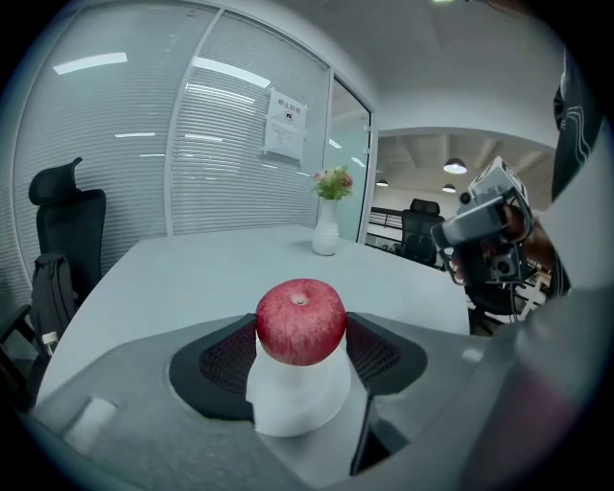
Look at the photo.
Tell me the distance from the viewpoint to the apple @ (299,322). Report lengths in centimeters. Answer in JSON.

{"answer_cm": 8.3}

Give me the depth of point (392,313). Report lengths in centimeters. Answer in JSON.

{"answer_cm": 25.4}

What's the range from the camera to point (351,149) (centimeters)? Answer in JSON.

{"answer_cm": 149.4}

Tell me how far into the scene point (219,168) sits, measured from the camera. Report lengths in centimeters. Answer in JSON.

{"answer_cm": 69.1}

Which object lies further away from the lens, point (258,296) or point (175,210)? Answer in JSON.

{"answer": "point (175,210)"}

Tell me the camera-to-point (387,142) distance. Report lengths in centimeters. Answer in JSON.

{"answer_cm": 381.9}

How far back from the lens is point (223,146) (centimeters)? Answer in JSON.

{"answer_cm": 66.3}

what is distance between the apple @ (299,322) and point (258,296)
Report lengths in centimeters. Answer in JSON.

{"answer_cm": 22.5}

